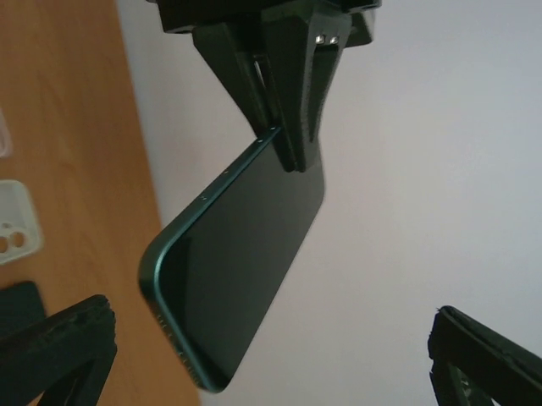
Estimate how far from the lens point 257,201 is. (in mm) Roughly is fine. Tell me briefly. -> Point 257,201 appears at a camera distance of 140 millimetres.
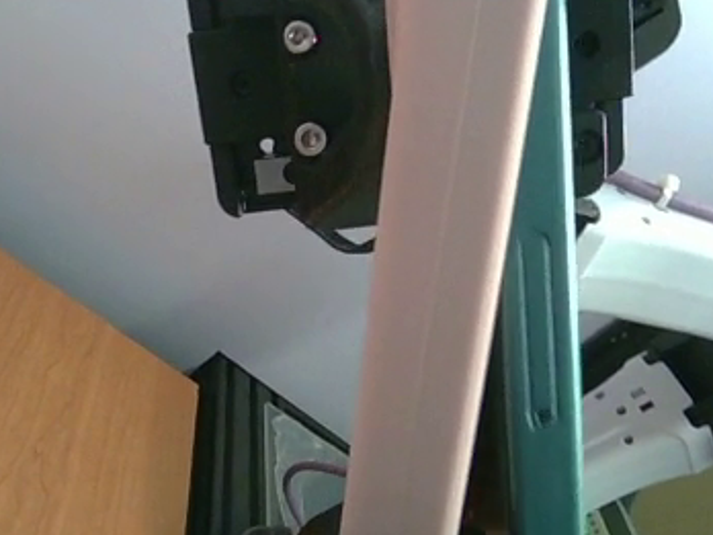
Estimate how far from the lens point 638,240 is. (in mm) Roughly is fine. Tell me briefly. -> Point 638,240 appears at a camera distance of 349 millimetres.
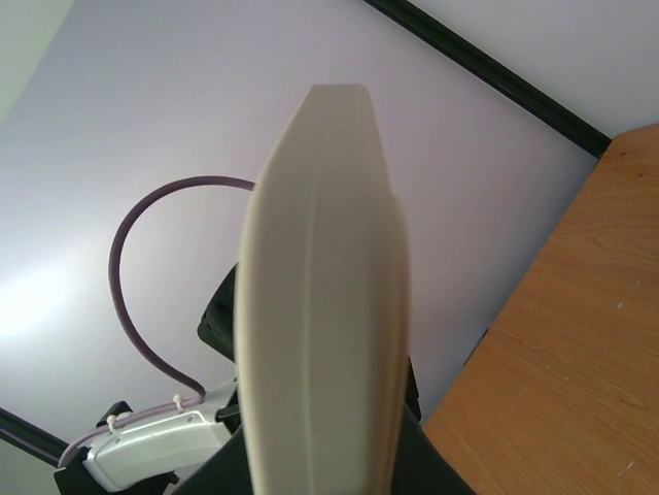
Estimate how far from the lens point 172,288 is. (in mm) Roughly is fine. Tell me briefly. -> Point 172,288 appears at a camera distance of 724 millimetres.
